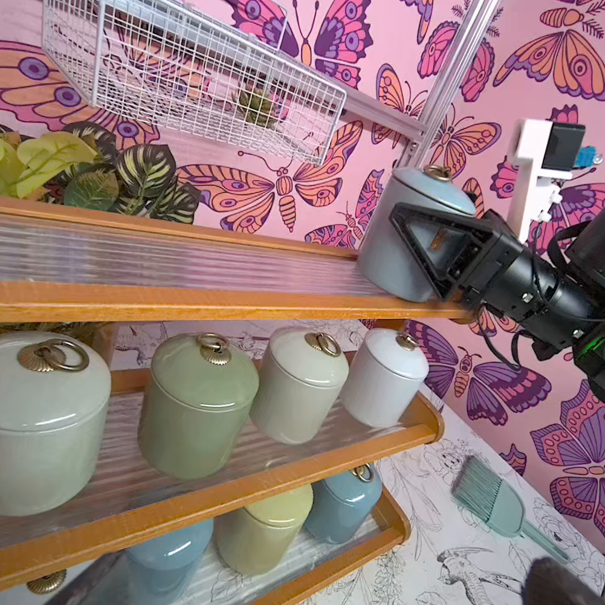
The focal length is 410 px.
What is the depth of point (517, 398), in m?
0.790
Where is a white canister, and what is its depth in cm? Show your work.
Position in the image: (391, 366)
Edge pixels: (359, 421), (408, 335)
Size in pixels = √((408 − 359)² + (421 − 335)²) = 99 px
Real size ≈ 9.8 cm
Distance = focal length × real size ÷ size in pixels = 410 × 9.8 ÷ 99 = 40.6 cm
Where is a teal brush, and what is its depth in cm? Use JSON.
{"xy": [484, 492], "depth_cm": 65.4}
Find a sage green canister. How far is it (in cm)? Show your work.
Position in the image: (202, 381)
Edge pixels: (181, 479), (214, 334)
Size in pixels = √((214 − 181)² + (479 − 334)²) = 149 px
Real size ≈ 9.9 cm
Distance = focal length × real size ÷ size in pixels = 410 × 9.9 ÷ 149 = 27.2 cm
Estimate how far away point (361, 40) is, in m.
0.645
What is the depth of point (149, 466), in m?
0.295
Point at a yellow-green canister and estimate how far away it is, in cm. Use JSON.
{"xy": [258, 530], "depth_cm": 37.1}
